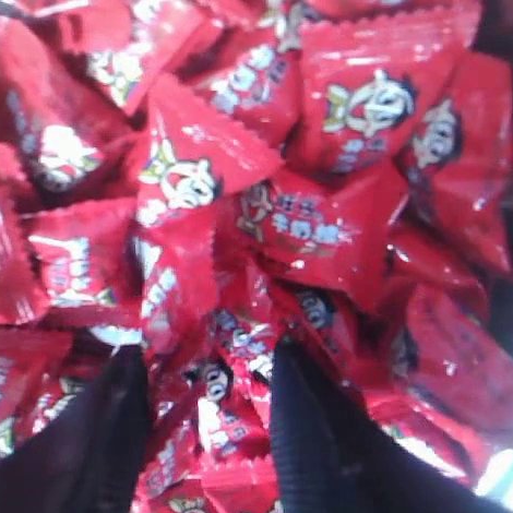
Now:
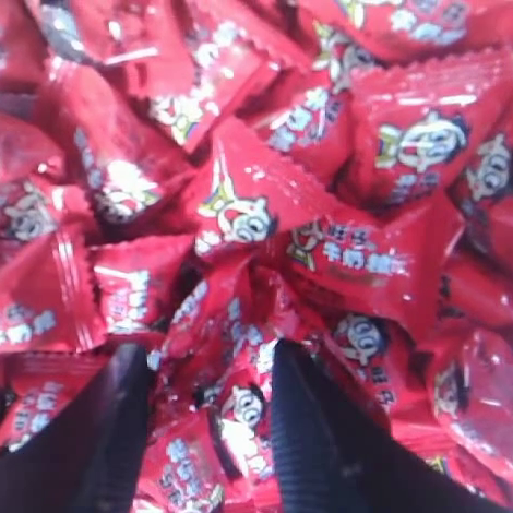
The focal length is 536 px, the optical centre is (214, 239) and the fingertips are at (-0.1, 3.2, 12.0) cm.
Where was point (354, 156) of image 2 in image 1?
[301, 120]
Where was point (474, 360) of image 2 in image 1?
[420, 319]
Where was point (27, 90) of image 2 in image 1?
out of view
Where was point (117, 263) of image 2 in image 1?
[54, 231]
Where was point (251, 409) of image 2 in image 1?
[217, 384]
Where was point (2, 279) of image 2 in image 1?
out of view
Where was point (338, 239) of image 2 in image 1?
[287, 210]
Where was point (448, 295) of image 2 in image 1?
[392, 265]
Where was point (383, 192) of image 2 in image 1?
[331, 159]
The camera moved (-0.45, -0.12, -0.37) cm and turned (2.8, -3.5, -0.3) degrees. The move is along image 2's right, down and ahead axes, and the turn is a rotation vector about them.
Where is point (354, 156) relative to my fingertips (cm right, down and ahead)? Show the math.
Match in image 1: (301, 120)
Lens distortion: small
Without the rotation = (301, 120) rotated by (-2.8, 3.5, 0.3) degrees = (335, 147)
Parallax in x = 335 - 354 = -19 px
Pixels from centre = 335 - 214 = 121 px
Depth = (focal length * move right - pixels from centre * move ahead) / parallax = (536 * (-0.45) - 121 * (-0.37)) / (-19) = (-241.2 - (-44.77)) / (-19) = -196.43 / (-19) = 10.3 cm
Right of the camera = (x - centre x) * depth / focal length = (354 - 214) * 10.3 / 536 = 2.7 cm
Down from the camera = (y - centre y) * depth / focal length = (156 - 239) * 10.3 / 536 = -1.6 cm
From the fingertips = (right, down, depth) - fingertips = (2.7, -1.6, 10.3) - (-0.1, 3.2, 12.0) = (2.8, -4.8, -1.7) cm
Would closing now pinch that exact spot? no
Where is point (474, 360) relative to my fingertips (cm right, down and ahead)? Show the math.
Match in image 1: (420, 319)
Lens distortion: small
Without the rotation = (420, 319) rotated by (-2.8, 3.5, 0.3) degrees = (460, 350)
Parallax in x = 460 - 474 = -14 px
Pixels from centre = 460 - 214 = 246 px
Depth = (focal length * move right - pixels from centre * move ahead) / parallax = (536 * (-0.45) - 246 * (-0.37)) / (-14) = (-241.2 - (-91.02)) / (-14) = -150.18 / (-14) = 10.7 cm
Right of the camera = (x - centre x) * depth / focal length = (474 - 214) * 10.7 / 536 = 5.2 cm
Down from the camera = (y - centre y) * depth / focal length = (360 - 239) * 10.7 / 536 = 2.4 cm
From the fingertips = (right, down, depth) - fingertips = (5.2, 2.4, 10.7) - (-0.1, 3.2, 12.0) = (5.3, -0.8, -1.3) cm
Would closing now pinch that exact spot? no
